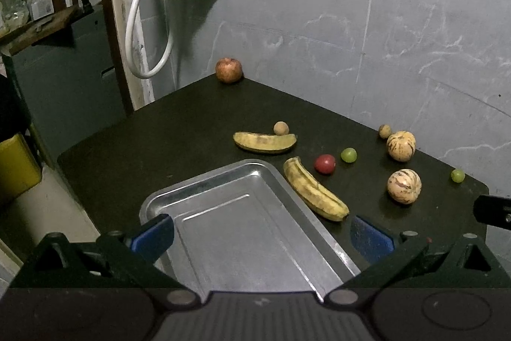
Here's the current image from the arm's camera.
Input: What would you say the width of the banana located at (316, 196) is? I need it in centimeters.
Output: ~3.1 centimetres
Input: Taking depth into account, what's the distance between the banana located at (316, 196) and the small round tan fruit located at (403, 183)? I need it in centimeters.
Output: ~12.9 centimetres
